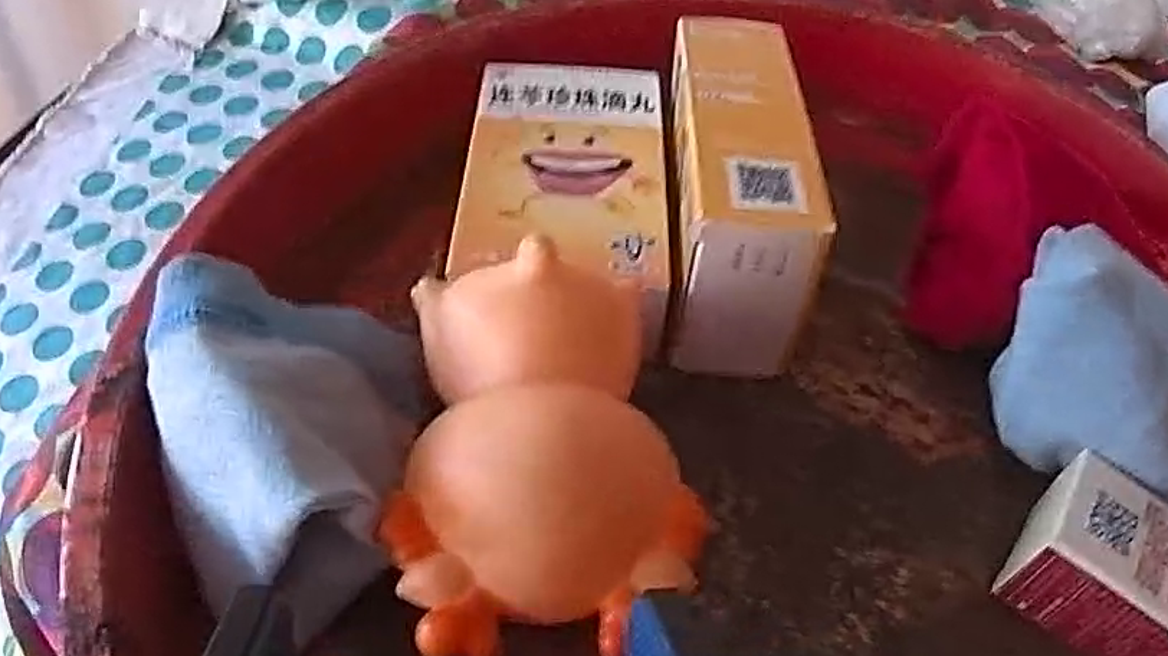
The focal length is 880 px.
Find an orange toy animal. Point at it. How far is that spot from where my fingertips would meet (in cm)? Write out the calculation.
Where the fingertips would meet: at (455, 600), depth: about 13.1 cm
Orange toy animal: at (545, 502), depth: about 14.8 cm
Forward = object depth - fingertip depth = 14.8 - 13.1 = 1.7 cm
Right of the fingertips: about 1.5 cm
Down from the fingertips: about -1.2 cm
Total distance = sqrt(forward^2 + right^2 + down^2) = sqrt(1.7^2 + 1.5^2 + (-1.2)^2) = 2.6 cm
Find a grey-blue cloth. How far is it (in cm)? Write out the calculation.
Pixel: (291, 410)
Edge pixels: (156, 427), (398, 482)
Apparent span = sqrt((398 - 156)^2 + (482 - 427)^2) = 248 px
Physical span: about 4.7 cm
Depth = focal length * physical span / apparent span = 880 * 4.7 / 248 = 16.7 cm
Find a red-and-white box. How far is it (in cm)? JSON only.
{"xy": [1114, 573], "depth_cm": 14.0}
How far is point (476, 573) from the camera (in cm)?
14.8
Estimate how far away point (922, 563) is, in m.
0.177
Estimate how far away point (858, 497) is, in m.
0.189
